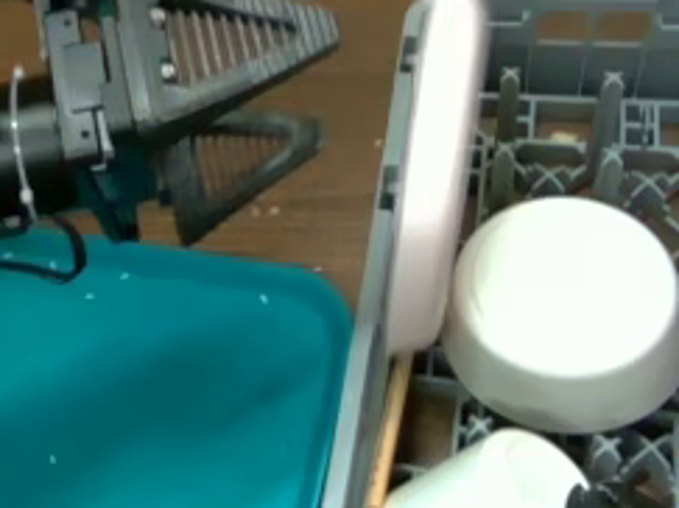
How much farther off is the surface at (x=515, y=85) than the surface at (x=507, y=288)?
approximately 130 millimetres
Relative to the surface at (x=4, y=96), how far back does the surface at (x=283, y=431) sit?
approximately 214 millimetres
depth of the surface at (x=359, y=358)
approximately 446 millimetres
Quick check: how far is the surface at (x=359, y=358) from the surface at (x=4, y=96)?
approximately 212 millimetres
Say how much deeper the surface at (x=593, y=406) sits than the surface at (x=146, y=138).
approximately 172 millimetres
